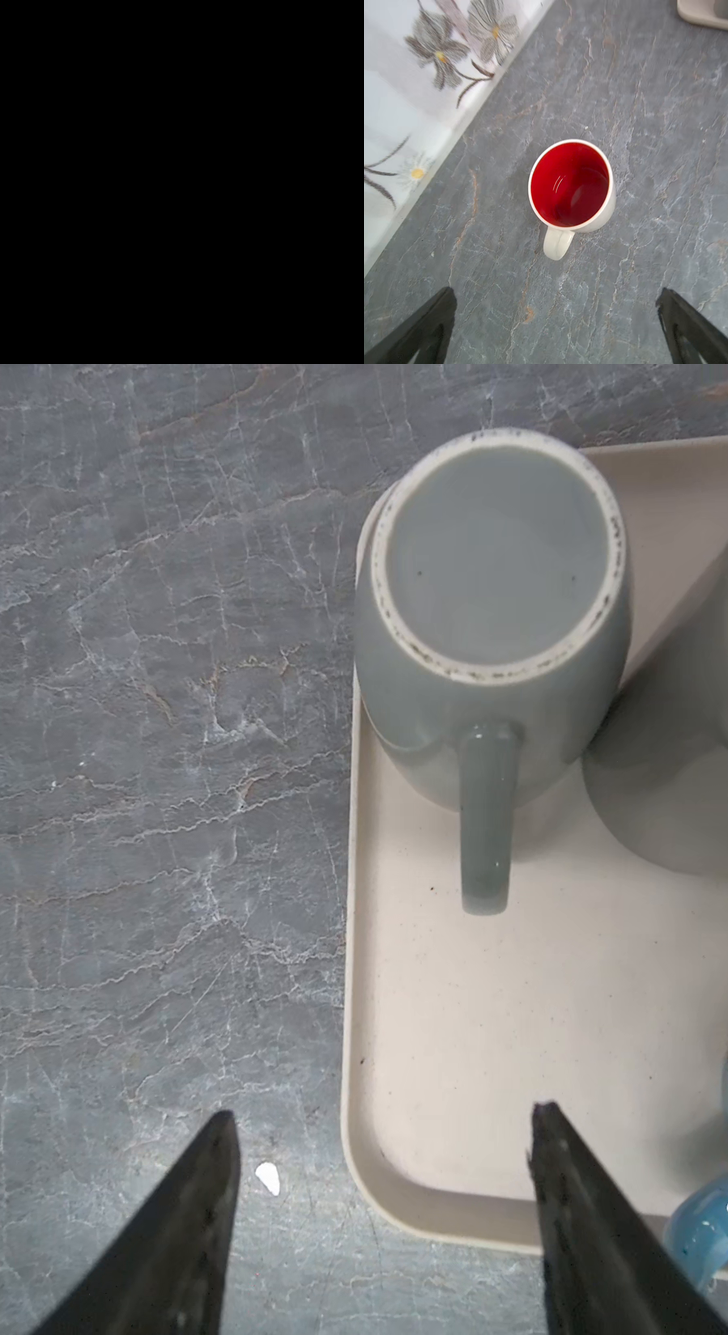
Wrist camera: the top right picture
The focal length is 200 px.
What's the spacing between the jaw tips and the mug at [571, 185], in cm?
about 18.4 centimeters

